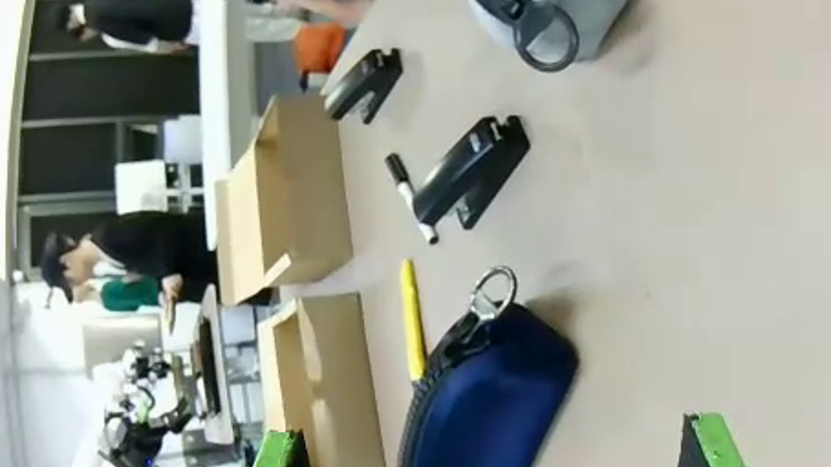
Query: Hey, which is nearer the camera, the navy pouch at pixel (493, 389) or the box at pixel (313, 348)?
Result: The nearer one is the navy pouch.
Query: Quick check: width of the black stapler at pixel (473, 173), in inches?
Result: Close to 2.0 in.
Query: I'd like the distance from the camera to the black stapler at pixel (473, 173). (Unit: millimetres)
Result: About 509 mm.
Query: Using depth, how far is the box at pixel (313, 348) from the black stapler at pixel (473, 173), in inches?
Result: They're about 16.2 in apart.
